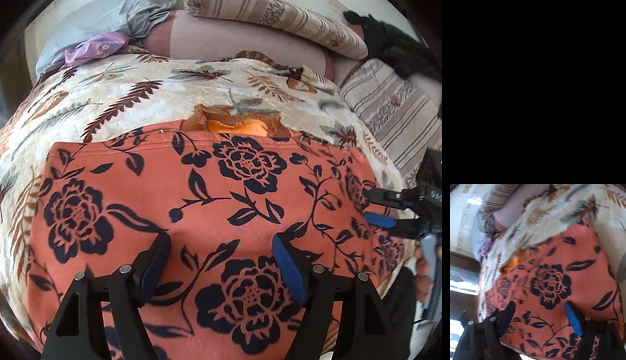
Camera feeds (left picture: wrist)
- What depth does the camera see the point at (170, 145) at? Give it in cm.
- Estimated at 16.3 cm.
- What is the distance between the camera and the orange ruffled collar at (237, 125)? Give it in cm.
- 22.4 cm or so.
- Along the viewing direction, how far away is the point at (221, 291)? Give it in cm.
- Its depth is about 10.1 cm.
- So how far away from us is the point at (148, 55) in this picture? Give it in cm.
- 36.6 cm or so.
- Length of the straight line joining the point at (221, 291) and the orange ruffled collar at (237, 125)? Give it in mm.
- About 202 mm apart.
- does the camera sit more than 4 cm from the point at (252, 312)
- yep
